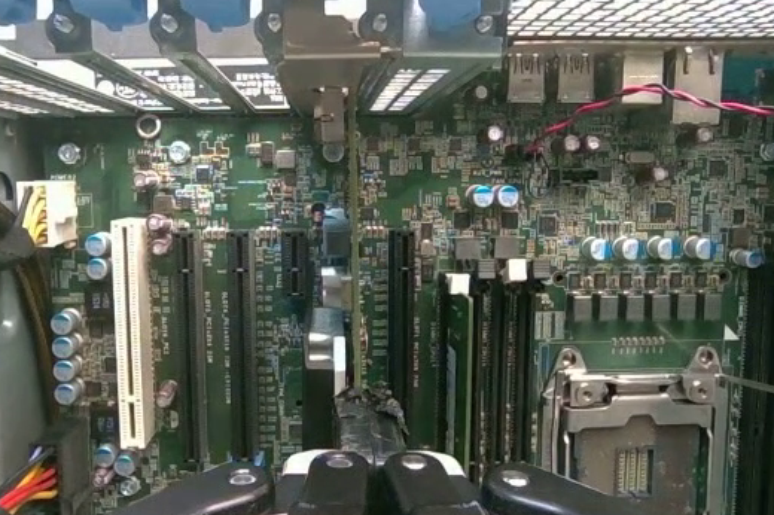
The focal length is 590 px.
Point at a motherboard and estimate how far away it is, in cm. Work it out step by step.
Pixel: (538, 290)
Endpoints: (52, 284), (746, 310)
Size in pixels = sqrt((746 - 52)^2 + (310 - 284)^2) = 694 px
Physical size: about 27.3 cm
Depth = focal length * physical size / size in pixels = 590 * 27.3 / 694 = 23.2 cm
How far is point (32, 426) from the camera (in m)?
0.222
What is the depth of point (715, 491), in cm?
23.7
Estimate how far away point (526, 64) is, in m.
0.207
